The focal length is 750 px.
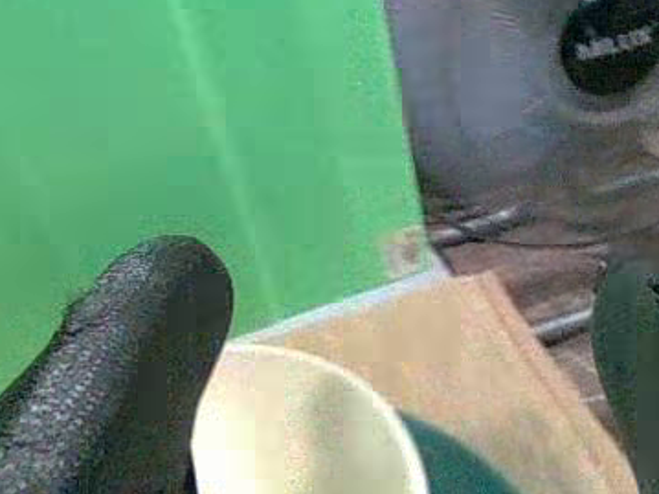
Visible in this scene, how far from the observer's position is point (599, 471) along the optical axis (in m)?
0.262

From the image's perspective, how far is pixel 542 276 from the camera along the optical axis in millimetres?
781

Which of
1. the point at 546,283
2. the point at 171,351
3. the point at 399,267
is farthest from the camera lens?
the point at 546,283

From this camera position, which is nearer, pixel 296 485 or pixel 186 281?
pixel 186 281

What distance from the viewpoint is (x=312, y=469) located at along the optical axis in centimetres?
23.9

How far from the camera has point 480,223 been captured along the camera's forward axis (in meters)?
0.809

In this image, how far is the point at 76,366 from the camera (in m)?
0.070

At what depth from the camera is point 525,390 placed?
0.303 meters

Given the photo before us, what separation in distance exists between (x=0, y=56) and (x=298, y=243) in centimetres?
15.6

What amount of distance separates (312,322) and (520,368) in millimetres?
112

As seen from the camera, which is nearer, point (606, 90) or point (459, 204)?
point (606, 90)

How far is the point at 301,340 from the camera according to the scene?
0.371m

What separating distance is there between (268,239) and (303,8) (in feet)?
0.365

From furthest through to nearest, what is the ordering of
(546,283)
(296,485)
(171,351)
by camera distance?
(546,283), (296,485), (171,351)

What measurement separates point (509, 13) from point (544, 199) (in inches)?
8.89

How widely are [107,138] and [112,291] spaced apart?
0.256 metres

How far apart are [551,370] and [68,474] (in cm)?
27.5

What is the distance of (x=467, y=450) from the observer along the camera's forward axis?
0.247m

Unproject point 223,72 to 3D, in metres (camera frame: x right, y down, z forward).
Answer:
(-0.046, -0.076, 0.322)

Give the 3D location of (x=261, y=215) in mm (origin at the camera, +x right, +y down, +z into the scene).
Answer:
(-32, -15, 358)

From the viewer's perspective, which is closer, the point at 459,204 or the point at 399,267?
the point at 399,267

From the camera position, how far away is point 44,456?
62 mm

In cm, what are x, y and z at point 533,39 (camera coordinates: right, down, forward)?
(17.2, -17.5, 61.8)
